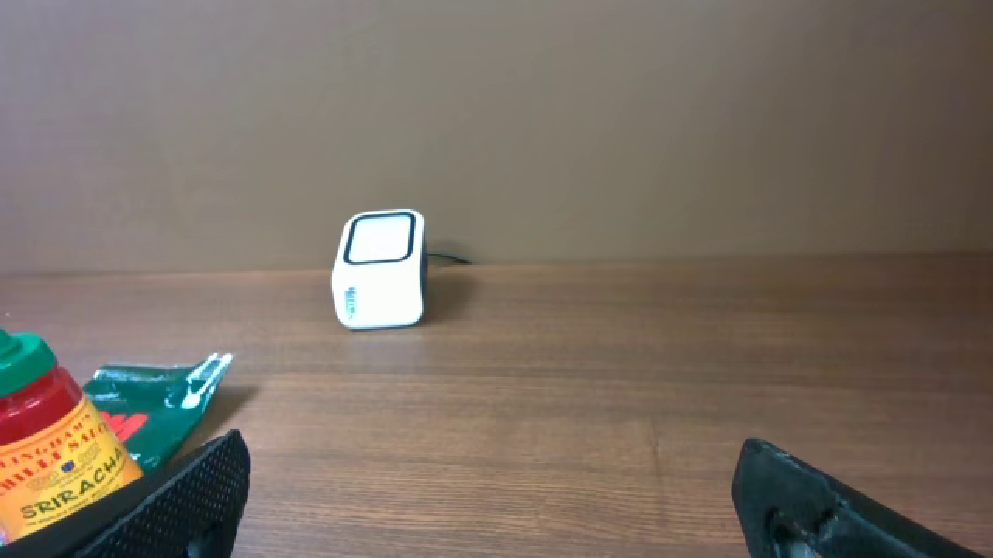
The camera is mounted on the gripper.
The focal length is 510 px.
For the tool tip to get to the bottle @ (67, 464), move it 193 mm to the left, 100 mm down and 97 mm forward.
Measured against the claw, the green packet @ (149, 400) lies left.
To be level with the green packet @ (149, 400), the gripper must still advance 248 mm.
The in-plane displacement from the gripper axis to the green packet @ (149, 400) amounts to 275 mm to the left and 184 mm down.
